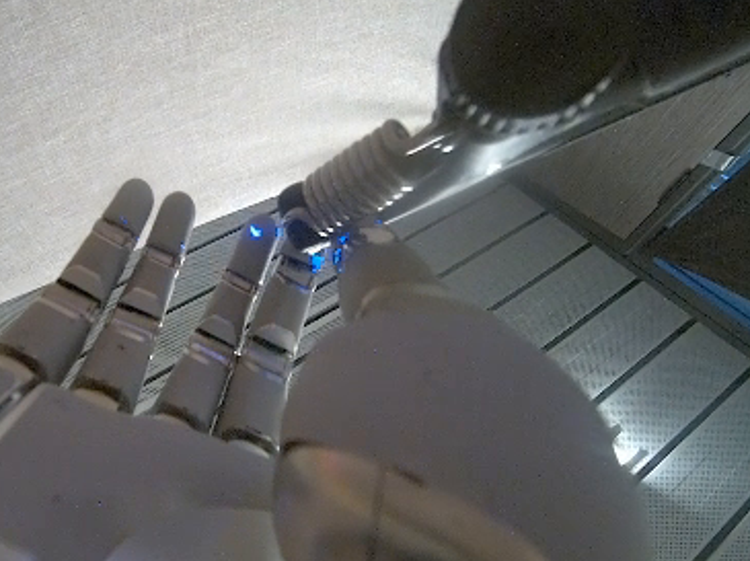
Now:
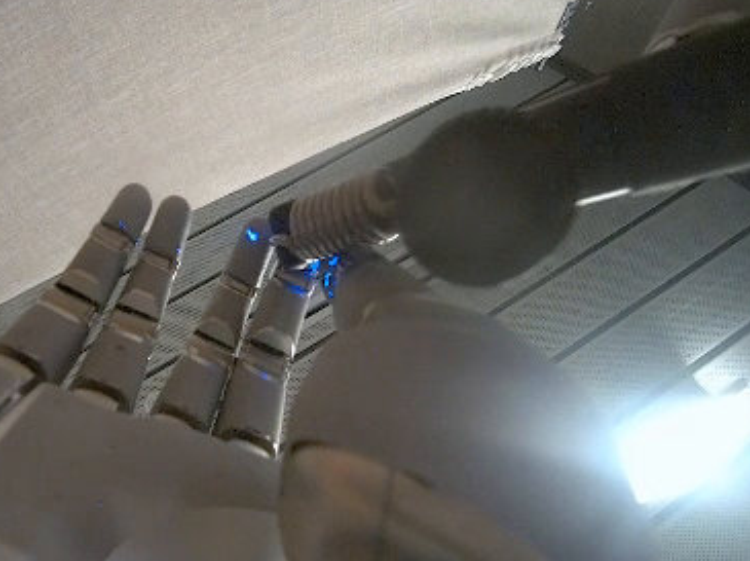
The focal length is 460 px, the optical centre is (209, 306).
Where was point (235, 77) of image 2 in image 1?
[170, 130]
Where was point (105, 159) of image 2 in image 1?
[40, 197]
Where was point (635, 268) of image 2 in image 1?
[530, 324]
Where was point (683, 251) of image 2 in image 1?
[567, 311]
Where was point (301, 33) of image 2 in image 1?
[232, 97]
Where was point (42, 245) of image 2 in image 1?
out of view
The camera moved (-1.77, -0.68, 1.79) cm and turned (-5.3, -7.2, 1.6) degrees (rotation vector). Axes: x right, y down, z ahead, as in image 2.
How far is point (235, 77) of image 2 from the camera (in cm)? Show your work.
Match in image 1: (170, 130)
Lens distortion: small, but non-square pixels can throw off triangulation
Estimated depth ~ 65.5 cm
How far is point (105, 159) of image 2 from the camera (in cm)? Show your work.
Match in image 1: (40, 197)
Lens distortion: small, but non-square pixels can throw off triangulation
Estimated depth ~ 66.6 cm
